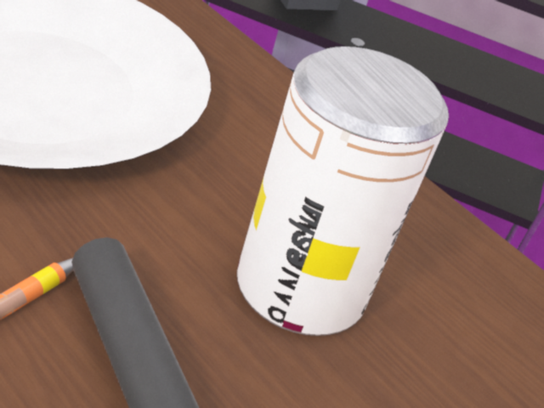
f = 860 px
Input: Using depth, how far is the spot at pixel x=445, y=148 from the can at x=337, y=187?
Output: Close to 125.0 centimetres.
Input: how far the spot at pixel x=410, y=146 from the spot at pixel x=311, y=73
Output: approx 5.0 centimetres
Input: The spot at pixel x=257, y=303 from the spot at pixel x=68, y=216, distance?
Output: It comes to 10.7 centimetres.
